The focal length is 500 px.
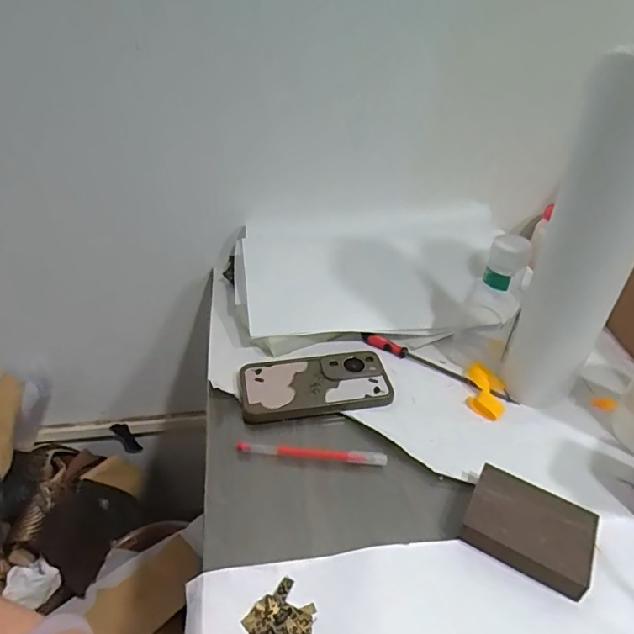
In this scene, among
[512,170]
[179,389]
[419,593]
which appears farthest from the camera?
[179,389]

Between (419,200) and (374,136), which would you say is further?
(419,200)

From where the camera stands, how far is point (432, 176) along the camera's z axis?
679 mm

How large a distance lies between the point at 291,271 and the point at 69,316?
310 millimetres

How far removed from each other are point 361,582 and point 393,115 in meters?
0.460

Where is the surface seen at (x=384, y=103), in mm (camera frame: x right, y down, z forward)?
(71, -224, 518)

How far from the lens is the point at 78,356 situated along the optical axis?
0.764m

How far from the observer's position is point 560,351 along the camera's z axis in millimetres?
512

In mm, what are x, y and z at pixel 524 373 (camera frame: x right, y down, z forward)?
(227, 62, 544)

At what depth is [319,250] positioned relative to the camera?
0.694 metres

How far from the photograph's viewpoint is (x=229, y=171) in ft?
1.582

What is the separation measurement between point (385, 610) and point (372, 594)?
0.046ft

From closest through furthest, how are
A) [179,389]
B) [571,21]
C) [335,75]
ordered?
[335,75] < [571,21] < [179,389]

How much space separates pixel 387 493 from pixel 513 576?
0.389ft

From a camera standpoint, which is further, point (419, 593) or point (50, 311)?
point (50, 311)

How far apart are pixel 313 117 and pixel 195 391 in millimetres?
586

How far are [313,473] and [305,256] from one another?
322mm

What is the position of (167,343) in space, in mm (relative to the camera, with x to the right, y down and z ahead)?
(-235, 42, 781)

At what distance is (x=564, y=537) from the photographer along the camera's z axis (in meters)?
0.400

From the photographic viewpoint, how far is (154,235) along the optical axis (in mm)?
533

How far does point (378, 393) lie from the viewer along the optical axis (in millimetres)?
543

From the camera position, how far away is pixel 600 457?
0.493 m

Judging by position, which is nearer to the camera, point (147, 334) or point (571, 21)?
point (571, 21)
